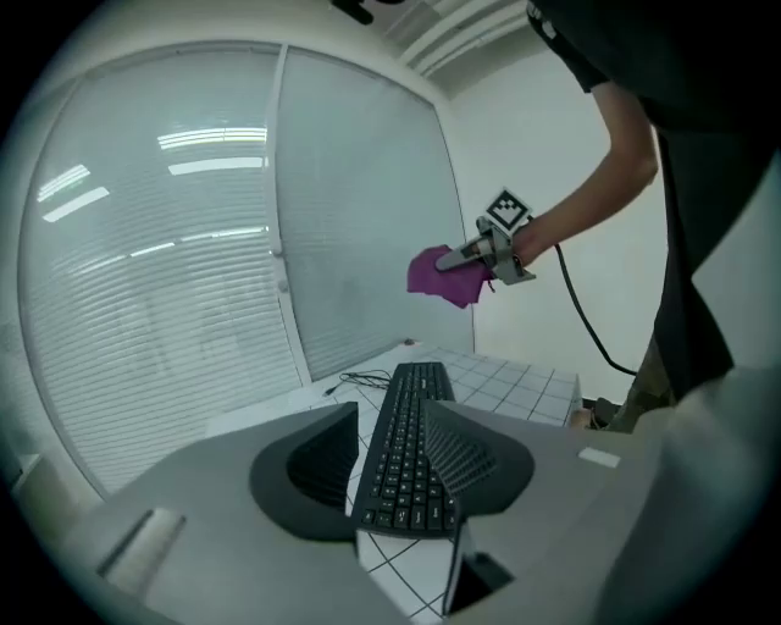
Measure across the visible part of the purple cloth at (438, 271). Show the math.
True size ≈ 14.8 cm
Endpoints: (410, 263), (481, 285)
Size in the image = √((481 - 410)² + (285 - 263)²) = 74 px
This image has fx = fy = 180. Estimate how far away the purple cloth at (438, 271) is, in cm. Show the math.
Distance = focal length × true size / size in the image = 180 × 14.8 / 74 = 36.0 cm
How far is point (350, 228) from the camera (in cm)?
66.3
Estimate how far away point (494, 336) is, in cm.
107.3
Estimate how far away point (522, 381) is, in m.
0.38
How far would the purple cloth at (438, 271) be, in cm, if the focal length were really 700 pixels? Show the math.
Distance = focal length × true size / size in the image = 700 × 14.8 / 74 = 140.0 cm
